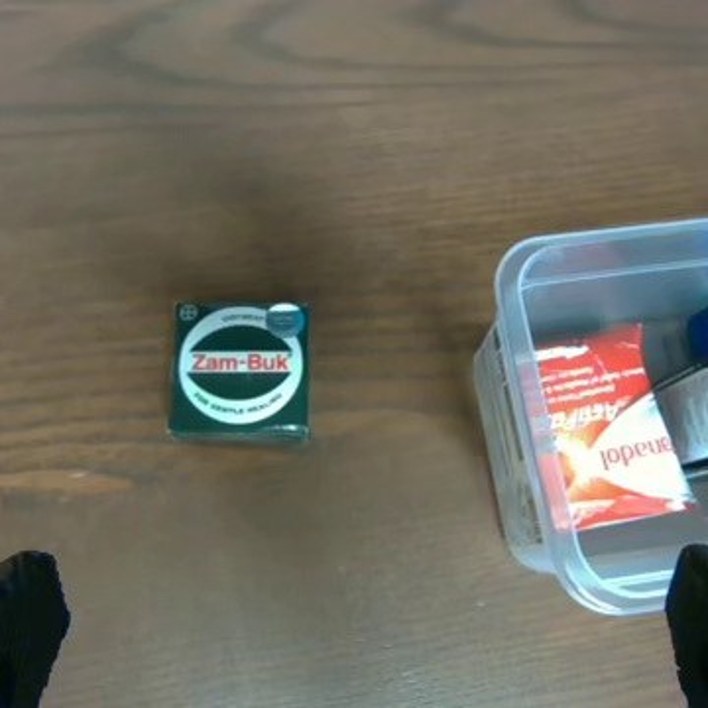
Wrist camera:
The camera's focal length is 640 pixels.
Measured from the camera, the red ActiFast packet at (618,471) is 267mm away.
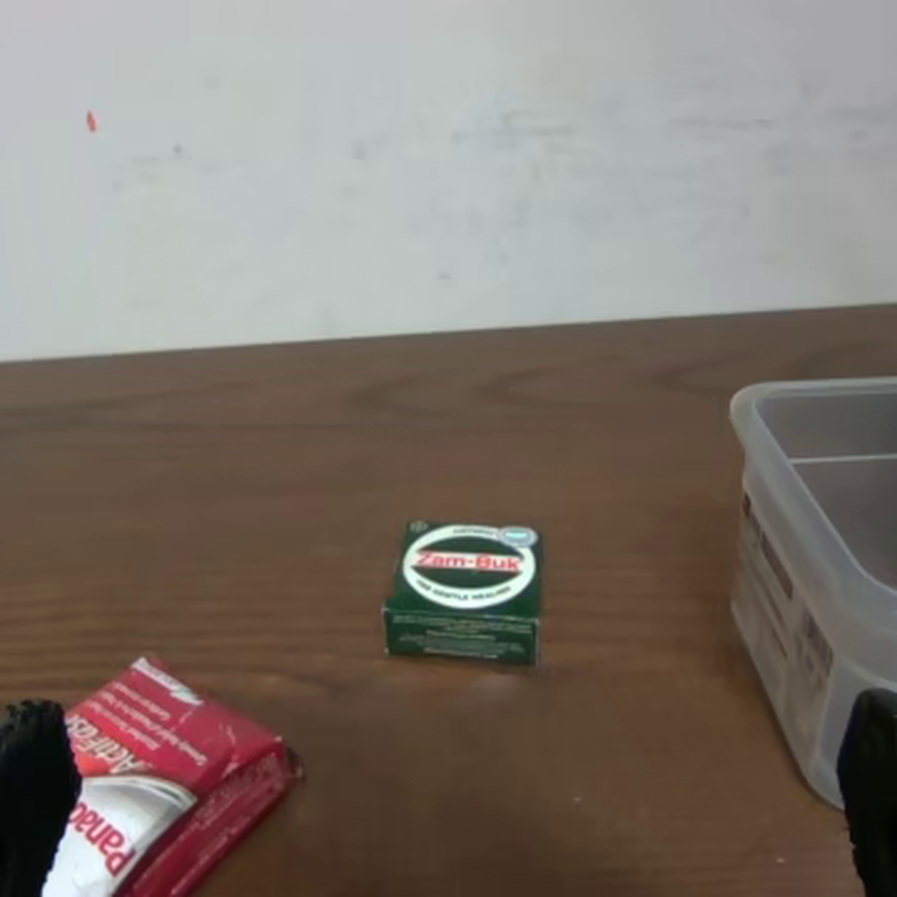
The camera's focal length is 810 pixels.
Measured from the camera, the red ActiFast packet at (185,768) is 248mm away.
